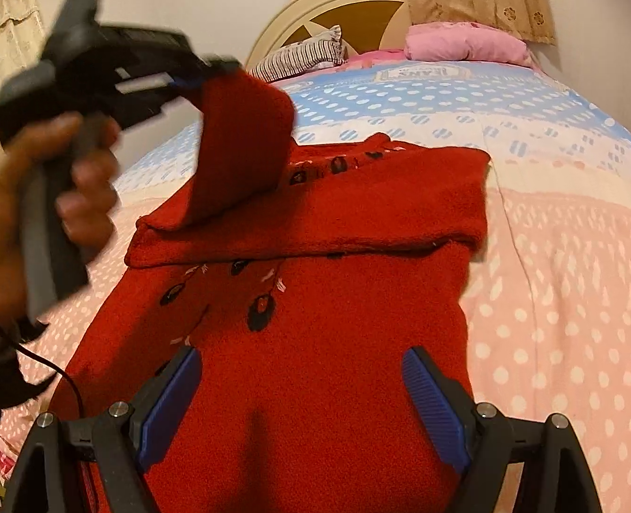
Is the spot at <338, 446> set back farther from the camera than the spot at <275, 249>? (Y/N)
N
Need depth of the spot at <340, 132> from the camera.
The depth is 43.0 centimeters.
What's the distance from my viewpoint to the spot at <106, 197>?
Approximately 12.4 centimeters.
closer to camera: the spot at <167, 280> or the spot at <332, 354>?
I'd say the spot at <332, 354>.
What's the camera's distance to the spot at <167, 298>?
It's roughly 23.1 centimeters from the lens.
